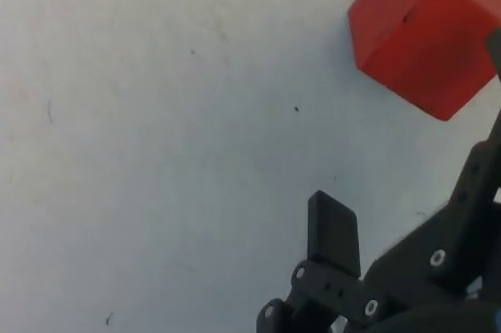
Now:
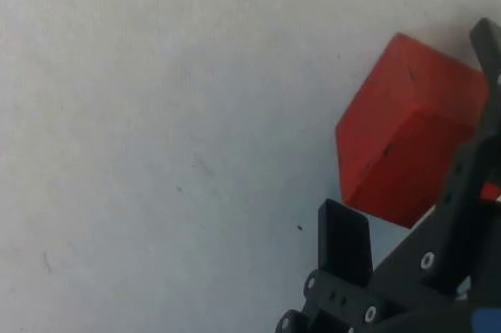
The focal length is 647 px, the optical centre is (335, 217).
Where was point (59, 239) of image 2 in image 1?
[66, 89]
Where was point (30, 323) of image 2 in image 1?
[19, 177]
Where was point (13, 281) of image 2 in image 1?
[12, 128]
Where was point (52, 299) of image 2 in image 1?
[47, 153]
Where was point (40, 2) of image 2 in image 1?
out of view
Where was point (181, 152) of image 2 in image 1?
[201, 13]
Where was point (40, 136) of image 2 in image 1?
out of view
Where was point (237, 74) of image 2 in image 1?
out of view
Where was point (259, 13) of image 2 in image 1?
out of view
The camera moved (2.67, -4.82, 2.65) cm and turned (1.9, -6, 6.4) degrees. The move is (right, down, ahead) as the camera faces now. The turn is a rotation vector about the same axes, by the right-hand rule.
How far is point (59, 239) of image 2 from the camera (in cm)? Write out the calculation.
Same point in image 1: (66, 89)
Lens distortion: small
With the camera's turn undone = (66, 89) rotated by (-1.9, 6, -6.4) degrees = (133, 141)
Disparity in y = 141 - 239 = -98 px
Pixels from centre = 141 - 217 = -76 px
Depth = (focal length * move down - pixels from centre * move ahead) / disparity = (647 * (-4.82) - (-76) * 2.65) / (-98) = (-3118.54 - (-201.4)) / (-98) = -2917.14 / (-98) = 29.8 cm
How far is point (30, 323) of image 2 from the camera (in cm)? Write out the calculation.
Same point in image 1: (19, 177)
Lens distortion: small
With the camera's turn undone = (19, 177) rotated by (-1.9, 6, -6.4) degrees = (98, 230)
Disparity in y = 230 - 323 = -93 px
Pixels from centre = 230 - 217 = 13 px
Depth = (focal length * move down - pixels from centre * move ahead) / disparity = (647 * (-4.82) - 13 * 2.65) / (-93) = (-3118.54 - 34.45) / (-93) = -3152.99 / (-93) = 33.9 cm
